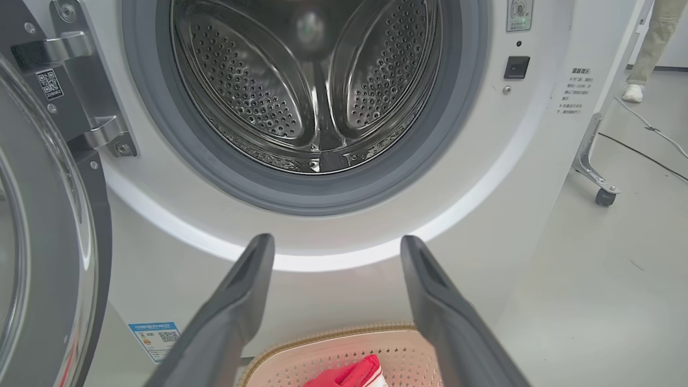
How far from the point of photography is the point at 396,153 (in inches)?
14.02

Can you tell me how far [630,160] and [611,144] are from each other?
120mm

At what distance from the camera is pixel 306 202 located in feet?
1.176

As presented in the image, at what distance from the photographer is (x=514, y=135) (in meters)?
0.329

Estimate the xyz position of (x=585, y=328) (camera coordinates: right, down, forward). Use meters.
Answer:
(0.435, 0.245, 0.564)

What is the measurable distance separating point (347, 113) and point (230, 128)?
0.433 feet

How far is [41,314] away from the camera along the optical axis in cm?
18.1

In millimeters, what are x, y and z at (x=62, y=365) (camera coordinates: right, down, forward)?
(-146, 89, 157)

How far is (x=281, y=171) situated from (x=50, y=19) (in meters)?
0.238

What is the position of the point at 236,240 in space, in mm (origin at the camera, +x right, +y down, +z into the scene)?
(-128, 56, 379)

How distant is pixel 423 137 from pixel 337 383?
286mm

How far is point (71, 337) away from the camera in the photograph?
0.527 ft

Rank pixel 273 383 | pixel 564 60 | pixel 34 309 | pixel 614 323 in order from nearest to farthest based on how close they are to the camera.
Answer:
pixel 34 309
pixel 564 60
pixel 273 383
pixel 614 323

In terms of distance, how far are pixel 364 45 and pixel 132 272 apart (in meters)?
0.370

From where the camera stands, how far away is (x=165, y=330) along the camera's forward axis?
1.443 ft

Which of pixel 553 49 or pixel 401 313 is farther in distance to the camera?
pixel 401 313

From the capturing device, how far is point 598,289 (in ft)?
2.085

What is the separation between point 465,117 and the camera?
31.6 centimetres

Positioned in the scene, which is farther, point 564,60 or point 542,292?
point 542,292

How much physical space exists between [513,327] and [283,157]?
0.503 metres

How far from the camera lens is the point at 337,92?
359 mm

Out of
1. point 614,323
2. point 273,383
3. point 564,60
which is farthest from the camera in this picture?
point 614,323
